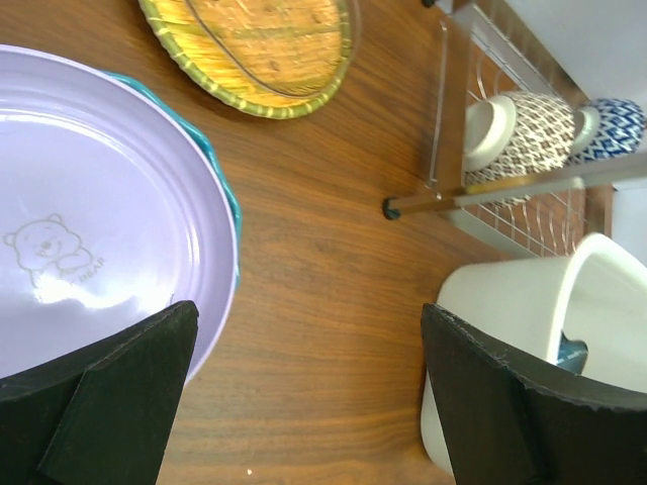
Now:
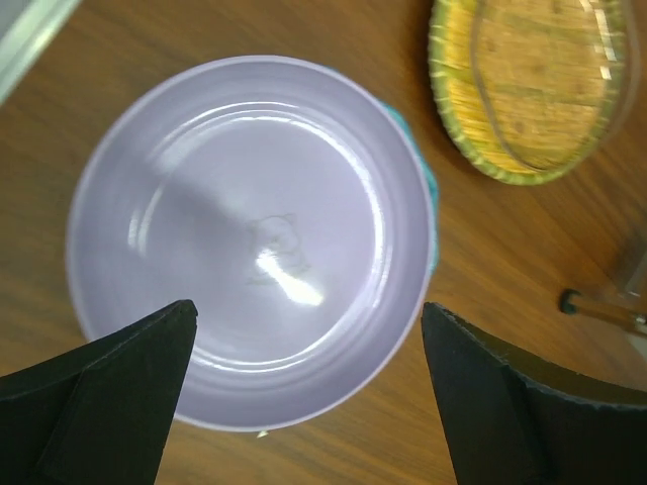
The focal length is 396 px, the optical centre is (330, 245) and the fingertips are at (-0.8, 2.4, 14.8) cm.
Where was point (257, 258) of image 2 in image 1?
[30, 270]
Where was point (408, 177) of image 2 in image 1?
[176, 141]
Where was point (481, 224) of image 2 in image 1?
[279, 166]
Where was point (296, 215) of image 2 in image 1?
[63, 214]
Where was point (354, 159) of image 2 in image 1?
[107, 139]
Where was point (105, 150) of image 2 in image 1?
out of view
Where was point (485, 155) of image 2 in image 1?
[248, 98]
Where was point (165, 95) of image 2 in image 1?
out of view
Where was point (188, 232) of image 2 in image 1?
out of view
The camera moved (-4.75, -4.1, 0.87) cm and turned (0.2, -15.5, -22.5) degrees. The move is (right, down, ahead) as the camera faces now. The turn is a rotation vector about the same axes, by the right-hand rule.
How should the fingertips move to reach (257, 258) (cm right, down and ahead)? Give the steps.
In image 1: (30, 270)
Lens distortion: small
Corrected for the turn = (30, 270) rotated by (-0.2, 15.5, 22.5) degrees = (181, 186)
Parallax in x = 181 − 257 = -76 px
Pixels from centre = 181 − 330 = -149 px
Depth = (focal length × move right − pixels from centre × move ahead) ÷ parallax = (396 × (-4.75) − (-149) × 0.87) ÷ (-76) = (-1881 − (-129.63)) ÷ (-76) = -1751.37 ÷ (-76) = 23.0 cm
Right of the camera = (x − centre x) × depth ÷ focal length = (257 − 330) × 23.0 ÷ 396 = -4.2 cm
Down from the camera = (y − centre y) × depth ÷ focal length = (258 − 245) × 23.0 ÷ 396 = 0.8 cm
From the fingertips = (right, down, depth) − fingertips = (-4.2, 0.8, 23.0) − (-0.8, 2.4, 14.8) = (-3.4, -1.6, 8.2) cm
Is that point where the fingertips would close? no
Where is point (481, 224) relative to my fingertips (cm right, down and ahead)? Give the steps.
In image 1: (279, 166)
Lens distortion: small
Corrected for the turn = (279, 166) rotated by (-0.2, 15.5, 22.5) degrees = (418, 174)
Parallax in x = 418 − 481 = -63 px
Pixels from centre = 418 − 330 = 88 px
Depth = (focal length × move right − pixels from centre × move ahead) ÷ parallax = (396 × (-4.75) − 88 × 0.87) ÷ (-63) = (-1881 − 76.56) ÷ (-63) = -1957.56 ÷ (-63) = 31.1 cm
Right of the camera ≈ 12.0 cm
Down from the camera ≈ -1.7 cm
From the fingertips = (right, down, depth) − fingertips = (12.0, -1.7, 31.1) − (-0.8, 2.4, 14.8) = (12.8, -4.1, 16.3) cm
Is that point where the fingertips would close? no
